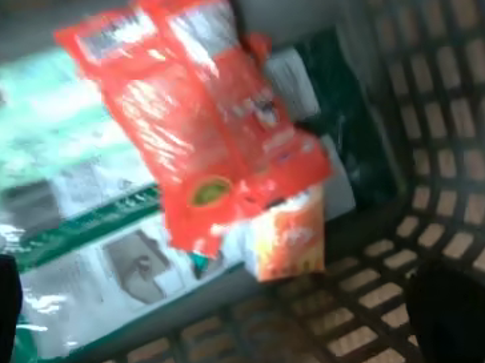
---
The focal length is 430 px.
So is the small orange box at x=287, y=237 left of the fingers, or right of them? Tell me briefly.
right
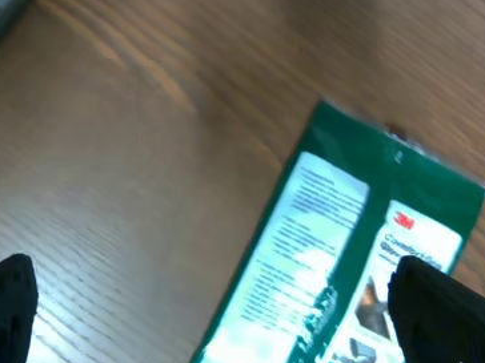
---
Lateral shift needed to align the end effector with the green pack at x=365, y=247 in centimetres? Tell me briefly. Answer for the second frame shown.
10.4 centimeters to the right or so.
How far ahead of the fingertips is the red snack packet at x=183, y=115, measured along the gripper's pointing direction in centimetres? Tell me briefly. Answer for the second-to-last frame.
Estimated 16.3 centimeters.
